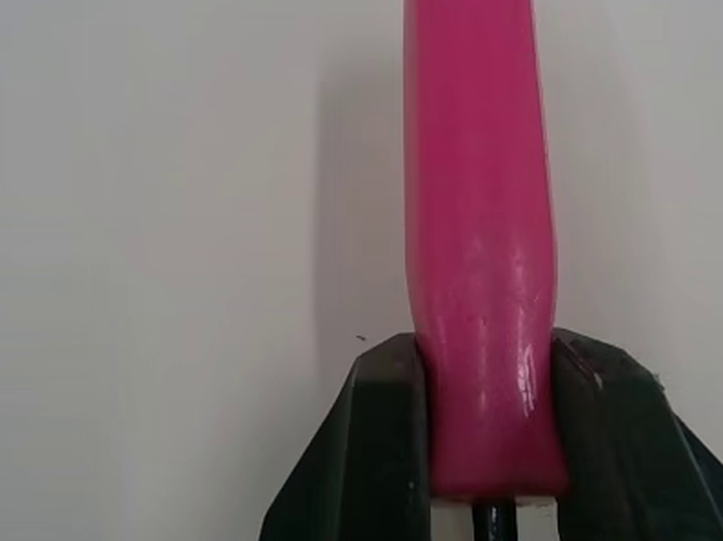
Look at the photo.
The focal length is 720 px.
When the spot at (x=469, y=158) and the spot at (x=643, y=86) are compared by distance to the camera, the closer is the spot at (x=469, y=158).
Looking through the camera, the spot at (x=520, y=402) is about 0.082 m away.
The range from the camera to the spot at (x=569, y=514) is 0.079 m.
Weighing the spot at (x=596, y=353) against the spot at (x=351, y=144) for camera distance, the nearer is the spot at (x=596, y=353).
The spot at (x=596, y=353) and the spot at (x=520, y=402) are 0.011 m apart.
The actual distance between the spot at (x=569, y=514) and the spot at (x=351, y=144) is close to 0.083 m.
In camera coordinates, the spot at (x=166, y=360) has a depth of 0.118 m.
